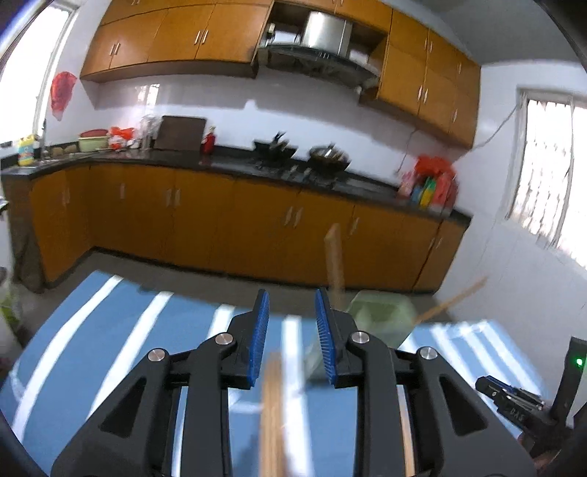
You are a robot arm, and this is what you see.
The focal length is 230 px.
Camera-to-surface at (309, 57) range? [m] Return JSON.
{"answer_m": 1.12}
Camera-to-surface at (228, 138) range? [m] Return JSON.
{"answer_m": 1.65}
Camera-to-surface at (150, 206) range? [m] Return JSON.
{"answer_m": 1.24}
